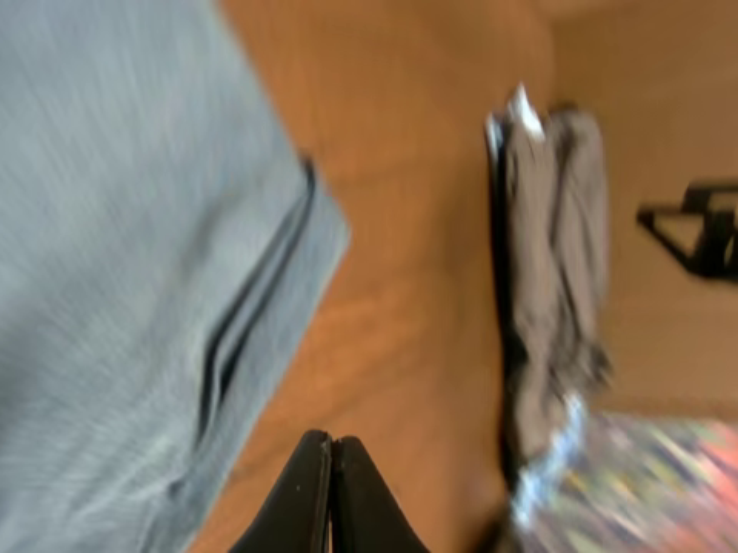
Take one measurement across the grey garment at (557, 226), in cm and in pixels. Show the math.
Actual size ≈ 53.7 cm
Endpoints: (556, 114), (559, 429)
Size in the image = √((559 - 556)² + (429 - 114)²) = 315 px
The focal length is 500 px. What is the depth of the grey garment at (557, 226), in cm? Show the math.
Distance from the camera = focal length × actual size / size in the image = 500 × 53.7 / 315 = 85.2 cm
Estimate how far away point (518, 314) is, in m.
0.680
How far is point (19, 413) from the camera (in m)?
0.195
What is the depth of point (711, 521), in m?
0.927
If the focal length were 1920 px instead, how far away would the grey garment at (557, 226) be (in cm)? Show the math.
Distance from the camera = focal length × actual size / size in the image = 1920 × 53.7 / 315 = 327.3 cm
